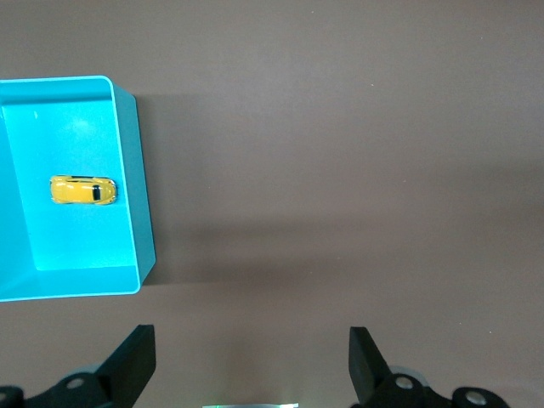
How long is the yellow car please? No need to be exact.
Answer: 4 inches
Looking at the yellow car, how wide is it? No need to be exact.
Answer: 2 inches
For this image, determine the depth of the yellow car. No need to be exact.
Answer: 22 inches
